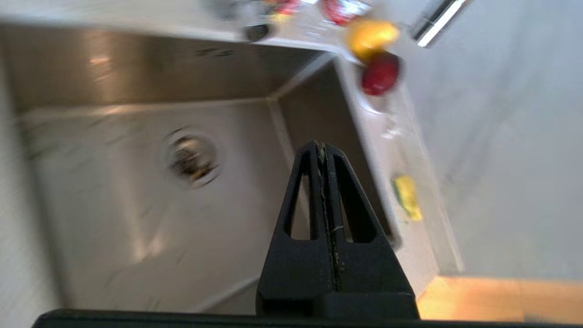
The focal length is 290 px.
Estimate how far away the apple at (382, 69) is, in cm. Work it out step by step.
True span ≈ 8.4 cm
Edge pixels: (374, 95), (388, 52)
Span in the image = √((388 - 374)² + (95 - 52)²) = 45 px
Depth = focal length × true span / span in the image = 290 × 8.4 / 45 = 54.1 cm
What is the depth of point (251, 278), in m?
0.585
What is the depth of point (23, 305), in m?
0.230
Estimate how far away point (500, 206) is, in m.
0.528
